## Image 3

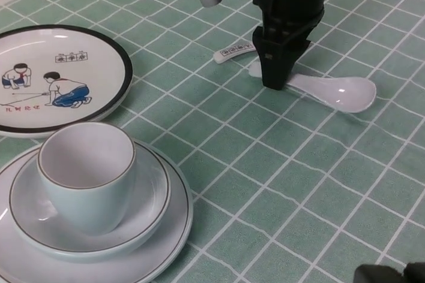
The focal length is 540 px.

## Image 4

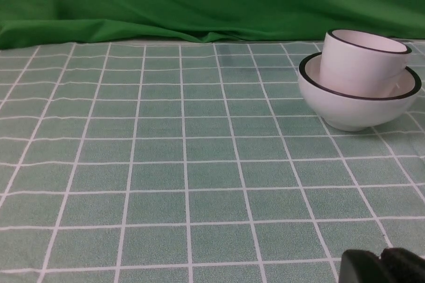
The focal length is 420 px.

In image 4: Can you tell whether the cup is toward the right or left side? right
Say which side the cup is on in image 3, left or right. left
